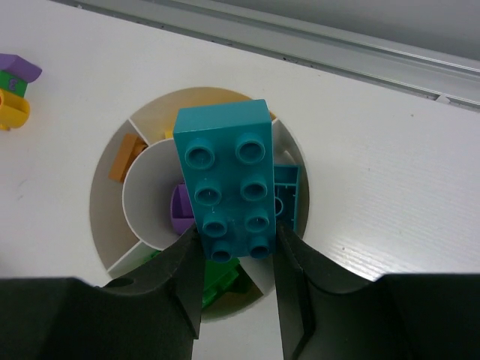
one word, left or right: which side of the teal eight-stud lego seen at 223,142 is the purple brick seen at 16,65 on in the picture?
left
Is the width of the teal eight-stud lego seen at 223,142 over 50 mm? Yes or no?
no
For moving the purple brick seen at 16,65 to the teal eight-stud lego seen at 223,142, state the direction in the image: up or down.
down
Against the teal eight-stud lego seen at 223,142, is the purple brick seen at 16,65 farther from or nearer to the camera? Reply farther or closer.
farther
